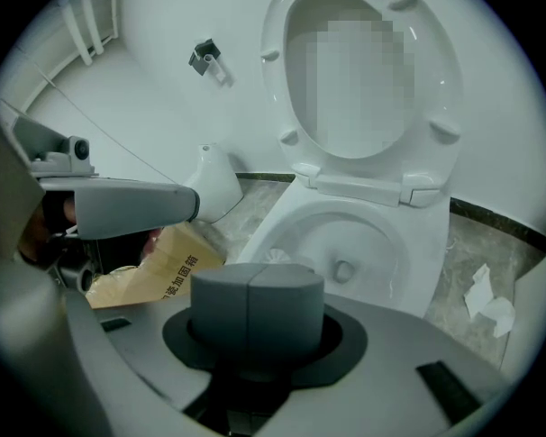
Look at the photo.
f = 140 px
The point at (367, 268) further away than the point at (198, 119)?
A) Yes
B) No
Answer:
B
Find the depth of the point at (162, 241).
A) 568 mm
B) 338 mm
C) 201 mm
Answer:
A
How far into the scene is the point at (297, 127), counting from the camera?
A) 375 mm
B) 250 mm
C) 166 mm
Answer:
B
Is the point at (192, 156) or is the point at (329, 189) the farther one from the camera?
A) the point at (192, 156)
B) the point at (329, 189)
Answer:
A
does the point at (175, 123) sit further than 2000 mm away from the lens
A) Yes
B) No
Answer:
B
